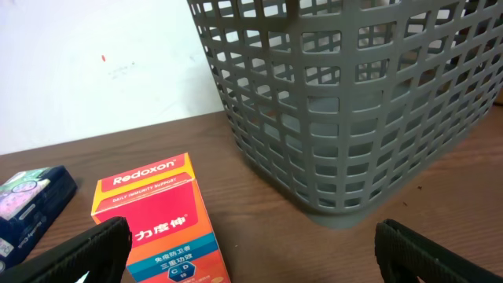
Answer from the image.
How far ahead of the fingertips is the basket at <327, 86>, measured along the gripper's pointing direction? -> 3.9 inches
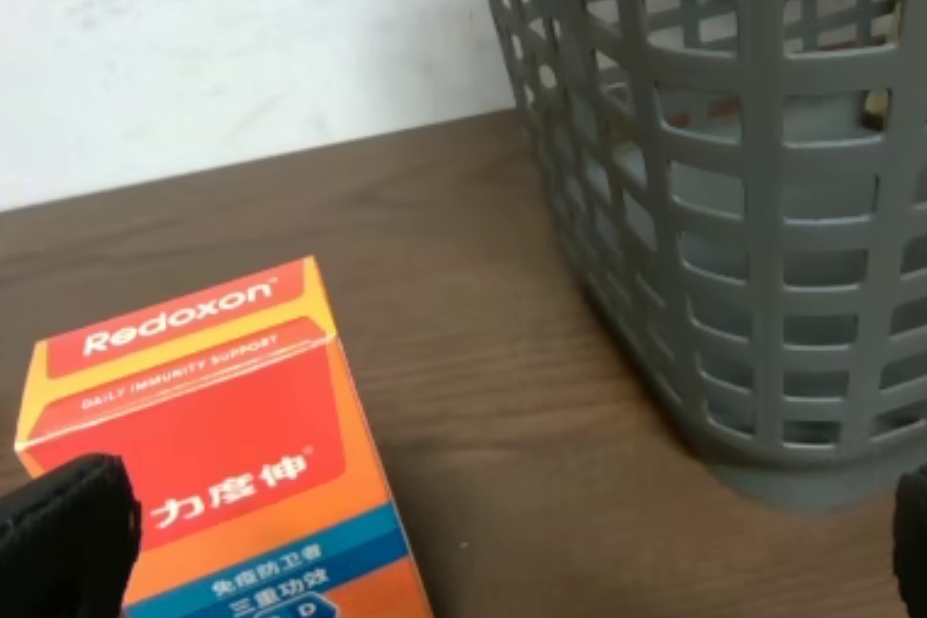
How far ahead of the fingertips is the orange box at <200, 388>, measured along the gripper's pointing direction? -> 2.5 inches
